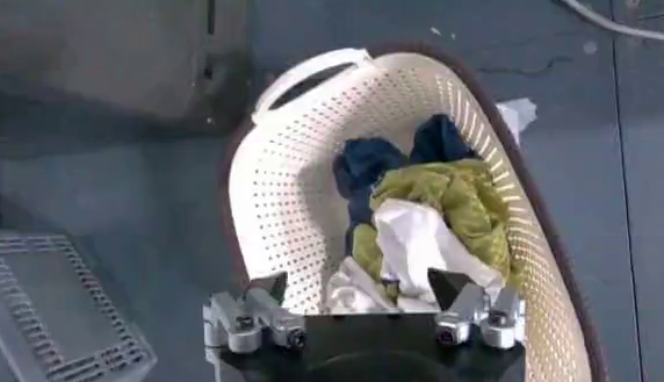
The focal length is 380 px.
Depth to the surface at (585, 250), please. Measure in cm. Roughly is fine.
Approx. 61 centimeters
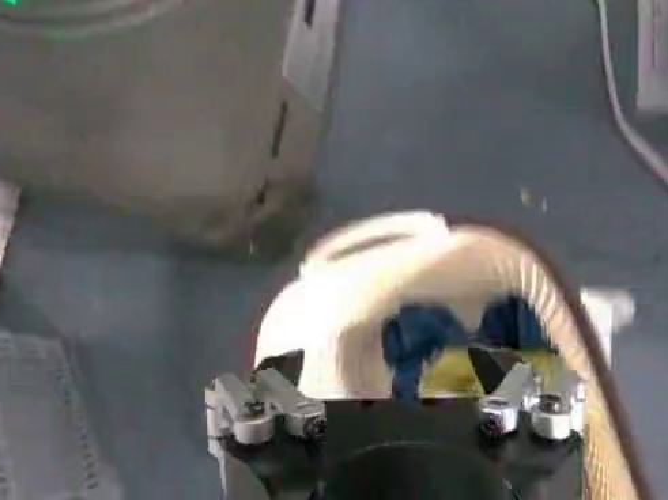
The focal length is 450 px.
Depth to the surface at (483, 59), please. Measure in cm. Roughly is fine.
Approx. 79 centimeters
